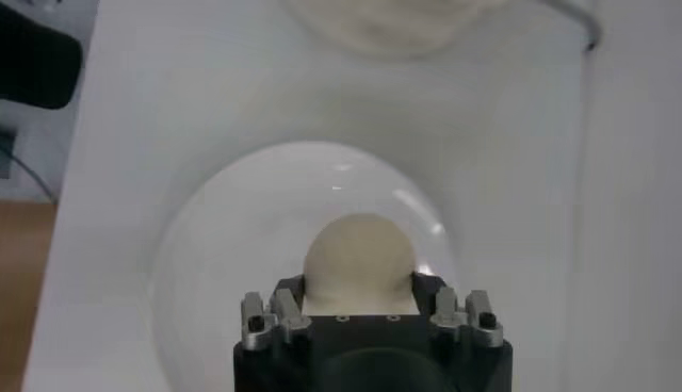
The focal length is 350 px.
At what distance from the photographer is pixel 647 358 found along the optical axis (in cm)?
47.2

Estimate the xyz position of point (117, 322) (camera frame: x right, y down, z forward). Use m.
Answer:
(-0.214, 0.113, 0.329)

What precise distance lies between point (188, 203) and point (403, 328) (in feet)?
0.85

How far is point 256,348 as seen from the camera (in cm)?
14.7

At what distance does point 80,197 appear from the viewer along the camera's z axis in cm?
32.7

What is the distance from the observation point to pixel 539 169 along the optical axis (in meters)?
0.45

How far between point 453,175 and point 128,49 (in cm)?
37.3

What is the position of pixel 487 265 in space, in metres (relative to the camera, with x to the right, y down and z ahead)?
(0.175, 0.077, 0.427)

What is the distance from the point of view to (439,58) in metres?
0.43

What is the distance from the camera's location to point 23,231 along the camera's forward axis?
89.5cm

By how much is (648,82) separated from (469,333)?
55.5cm

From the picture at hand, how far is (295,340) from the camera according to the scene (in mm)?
151

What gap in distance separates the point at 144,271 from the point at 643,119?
65.6cm

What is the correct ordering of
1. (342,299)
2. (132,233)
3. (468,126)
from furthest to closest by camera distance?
1. (468,126)
2. (132,233)
3. (342,299)

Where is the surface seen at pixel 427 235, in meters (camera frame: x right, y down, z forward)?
(0.092, 0.037, 0.385)

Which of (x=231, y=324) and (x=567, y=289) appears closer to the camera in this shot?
(x=231, y=324)

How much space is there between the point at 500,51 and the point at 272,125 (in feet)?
1.01

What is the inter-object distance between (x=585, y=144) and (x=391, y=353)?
18.61 inches

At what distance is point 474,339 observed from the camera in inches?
5.97

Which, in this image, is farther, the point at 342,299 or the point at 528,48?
the point at 528,48

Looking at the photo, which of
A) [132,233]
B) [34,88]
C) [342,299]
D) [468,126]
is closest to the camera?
[342,299]

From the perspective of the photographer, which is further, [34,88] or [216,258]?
[34,88]

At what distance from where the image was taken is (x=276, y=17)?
38.1 cm
